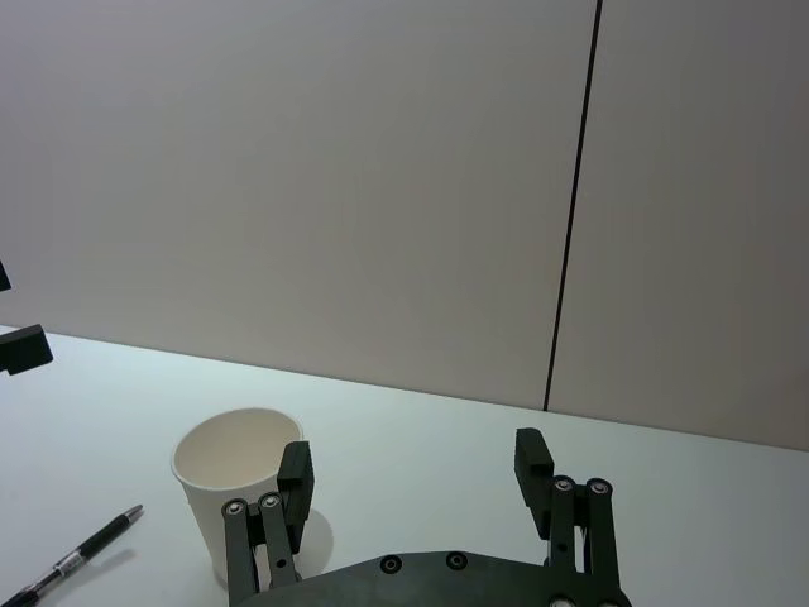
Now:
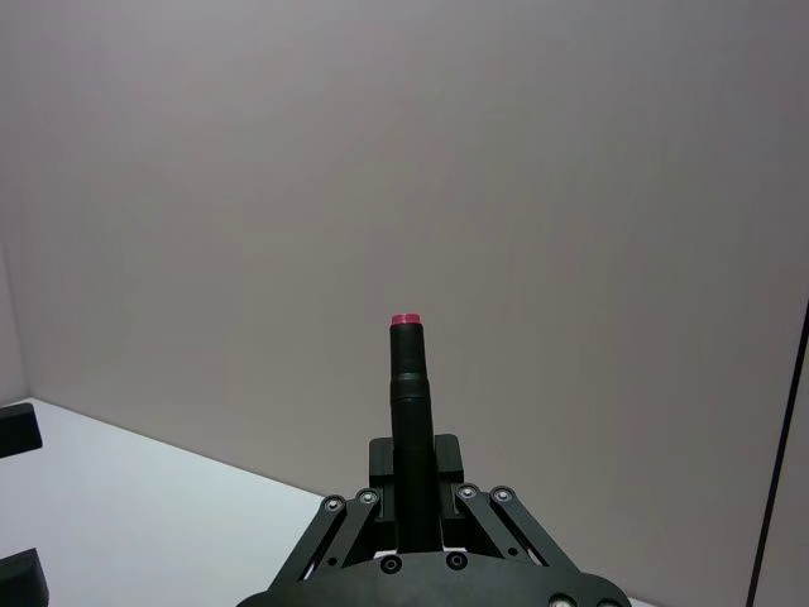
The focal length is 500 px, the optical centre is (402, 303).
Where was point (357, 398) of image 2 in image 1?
[259, 278]
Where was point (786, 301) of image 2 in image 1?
[562, 171]
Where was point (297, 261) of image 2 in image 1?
[191, 162]
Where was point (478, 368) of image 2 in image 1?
[353, 242]
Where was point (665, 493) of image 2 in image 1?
[493, 321]
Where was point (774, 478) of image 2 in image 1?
[560, 300]
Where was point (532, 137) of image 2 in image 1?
[378, 44]
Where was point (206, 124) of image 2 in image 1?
[80, 30]
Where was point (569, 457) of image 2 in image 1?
[427, 304]
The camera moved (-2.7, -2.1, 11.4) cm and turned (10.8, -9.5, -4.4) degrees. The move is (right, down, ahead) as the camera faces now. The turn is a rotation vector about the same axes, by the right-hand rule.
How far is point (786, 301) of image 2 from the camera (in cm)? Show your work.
Same point in image 1: (562, 171)
Lens distortion: small
With the camera's turn undone = (562, 171) rotated by (-10.8, 9.5, 4.4) degrees = (660, 279)
Disparity in x = 660 - 786 = -126 px
Pixels from centre = 660 - 402 = 258 px
Depth = (focal length · move right - pixels from centre · move ahead) / disparity = (500 · (-2.7) - 258 · 11.4) / (-126) = (-1350 - 2941.2) / (-126) = -4291.2 / (-126) = 34.1 cm
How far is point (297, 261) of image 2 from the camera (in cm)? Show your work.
Same point in image 1: (191, 162)
Lens distortion: small
With the camera's turn undone = (191, 162) rotated by (-10.8, 9.5, 4.4) degrees = (296, 253)
Disparity in y = 253 - 261 = -8 px, too small to triangulate
Depth ≈ 51.3 cm
